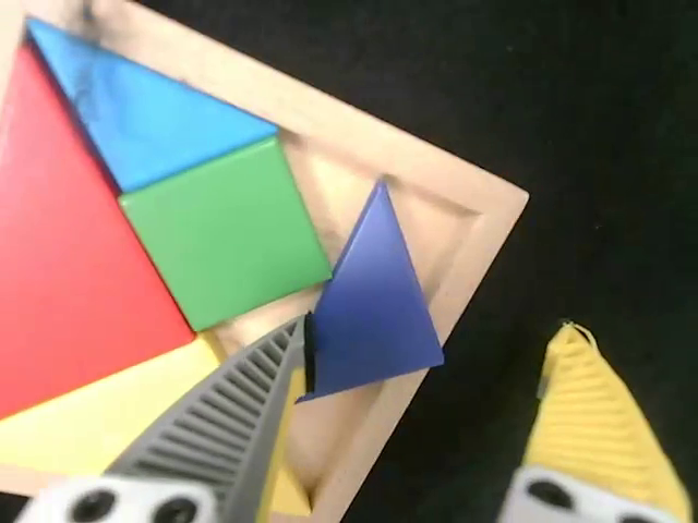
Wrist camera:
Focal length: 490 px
Tell me the distance from the viewpoint to the square wooden tray @ 436,168.
a: 12.0 centimetres b: 7.3 centimetres
a
Say which is nearer to the lens: the light blue wooden triangle @ 154,114 or the dark blue wooden triangle @ 373,311.
a: the dark blue wooden triangle b: the light blue wooden triangle
b
Is the large yellow wooden triangle @ 99,418 less than 8.4 centimetres from the camera?
a: No b: Yes
a
Say which is nearer to the lens: the spot at pixel 70,489 or the spot at pixel 188,177.
a: the spot at pixel 70,489 b: the spot at pixel 188,177
a
So how far away from us is the large red wooden triangle @ 65,263 in this picture?
a: 22.5 centimetres b: 90.8 centimetres c: 11.2 centimetres d: 45.2 centimetres
c
